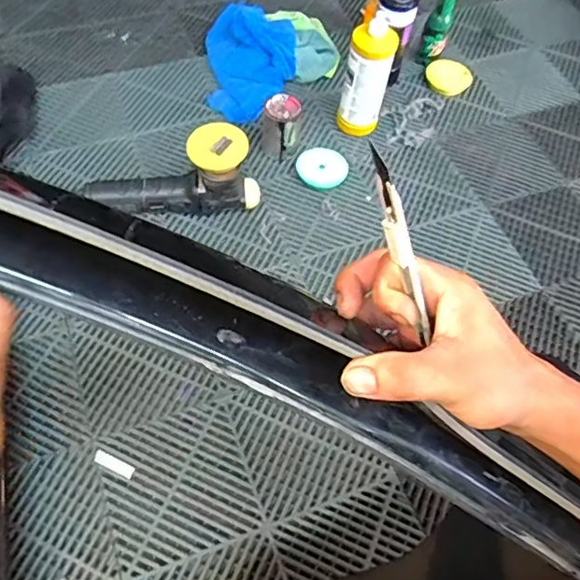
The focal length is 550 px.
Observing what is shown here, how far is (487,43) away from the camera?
1.320 meters

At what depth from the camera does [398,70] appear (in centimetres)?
118.2

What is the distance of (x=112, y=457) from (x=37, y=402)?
14.2 cm

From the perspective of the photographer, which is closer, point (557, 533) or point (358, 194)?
point (557, 533)

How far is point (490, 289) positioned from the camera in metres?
0.958

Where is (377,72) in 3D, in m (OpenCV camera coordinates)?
(0.158, -0.394, 1.018)

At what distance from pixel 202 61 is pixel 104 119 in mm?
261

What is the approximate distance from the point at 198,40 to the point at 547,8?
0.849 metres

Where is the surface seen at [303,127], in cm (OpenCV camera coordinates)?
(2.5, -32.7, 112.6)

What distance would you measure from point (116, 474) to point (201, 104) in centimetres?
75.6

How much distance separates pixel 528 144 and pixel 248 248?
63.4cm

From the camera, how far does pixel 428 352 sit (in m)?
0.291

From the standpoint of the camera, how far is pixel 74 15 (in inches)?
50.96

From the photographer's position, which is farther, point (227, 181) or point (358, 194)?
point (358, 194)

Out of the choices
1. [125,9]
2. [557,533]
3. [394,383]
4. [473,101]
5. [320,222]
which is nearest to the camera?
[394,383]

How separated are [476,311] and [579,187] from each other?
94.4cm

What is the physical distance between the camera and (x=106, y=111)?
1.135 m

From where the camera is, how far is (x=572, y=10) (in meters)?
1.368

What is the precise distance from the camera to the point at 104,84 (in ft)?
3.882

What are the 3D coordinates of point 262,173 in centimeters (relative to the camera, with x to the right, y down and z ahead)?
(-5.4, -22.6, 108.0)

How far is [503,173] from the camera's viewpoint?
1108 millimetres

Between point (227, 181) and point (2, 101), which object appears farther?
point (2, 101)

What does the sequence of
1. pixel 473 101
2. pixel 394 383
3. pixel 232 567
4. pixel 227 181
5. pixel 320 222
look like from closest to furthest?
pixel 394 383 → pixel 232 567 → pixel 227 181 → pixel 320 222 → pixel 473 101
